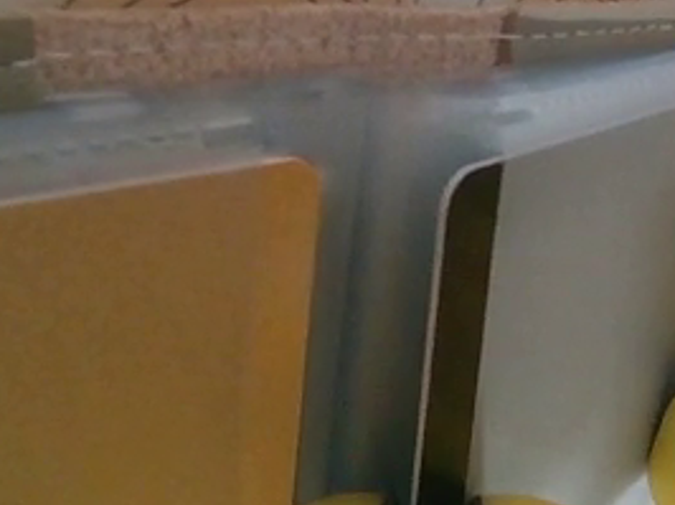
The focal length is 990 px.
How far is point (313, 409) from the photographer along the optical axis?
8.4 centimetres

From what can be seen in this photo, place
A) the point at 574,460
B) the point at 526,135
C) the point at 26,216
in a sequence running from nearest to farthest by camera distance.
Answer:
the point at 26,216
the point at 526,135
the point at 574,460

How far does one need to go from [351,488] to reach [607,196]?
37 mm

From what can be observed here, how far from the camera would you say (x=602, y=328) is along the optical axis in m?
0.104

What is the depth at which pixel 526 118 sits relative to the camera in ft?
0.274

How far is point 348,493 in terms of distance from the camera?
90mm

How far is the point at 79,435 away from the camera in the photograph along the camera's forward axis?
0.069 m

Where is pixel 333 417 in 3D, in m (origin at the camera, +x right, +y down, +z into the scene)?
(0.000, 0.014, 0.086)

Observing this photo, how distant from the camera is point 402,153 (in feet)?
0.261

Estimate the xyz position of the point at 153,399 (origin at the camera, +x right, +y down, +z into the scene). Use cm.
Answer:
(-1.3, 1.0, 7.2)

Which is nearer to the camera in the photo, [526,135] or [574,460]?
[526,135]

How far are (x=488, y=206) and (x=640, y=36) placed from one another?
0.115 feet

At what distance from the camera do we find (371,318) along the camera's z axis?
83mm

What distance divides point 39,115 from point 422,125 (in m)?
0.030

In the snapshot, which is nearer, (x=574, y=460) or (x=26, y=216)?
(x=26, y=216)

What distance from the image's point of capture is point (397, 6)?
0.086 metres
